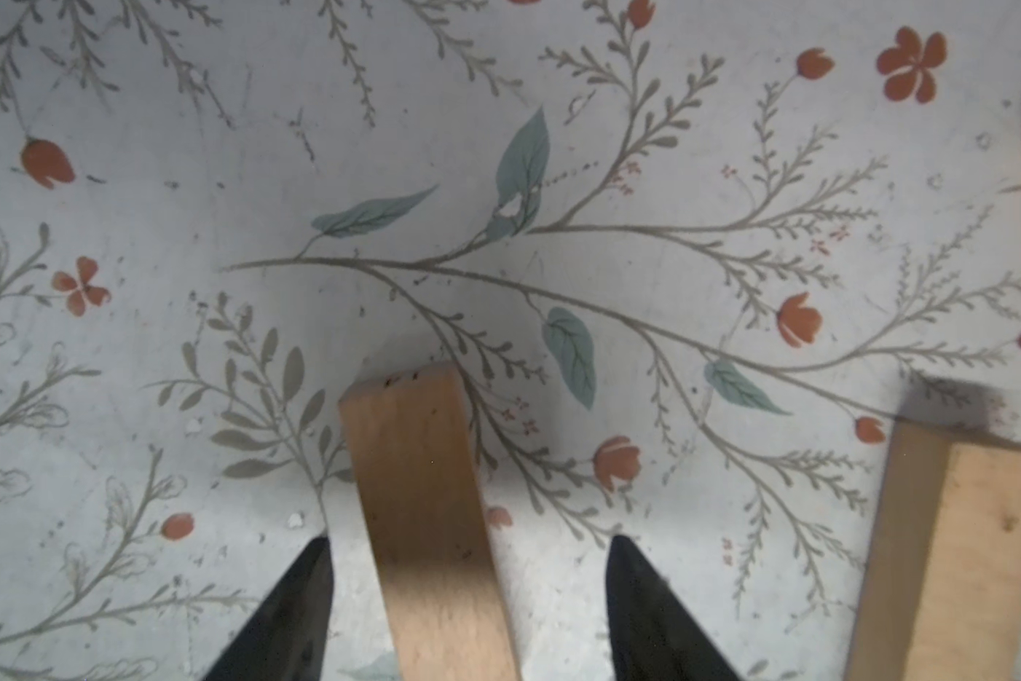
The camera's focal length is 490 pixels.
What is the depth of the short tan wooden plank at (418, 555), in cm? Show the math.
True size ≈ 2.4 cm
Edge pixels: (376, 565), (488, 541)
Size in pixels = √((488 - 376)² + (565 - 541)²) = 115 px
Depth = focal length · true size / size in pixels = 490 · 2.4 / 115 = 10.2 cm
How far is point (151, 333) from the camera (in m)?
0.112
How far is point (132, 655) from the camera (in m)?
0.117
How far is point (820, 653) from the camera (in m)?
0.123
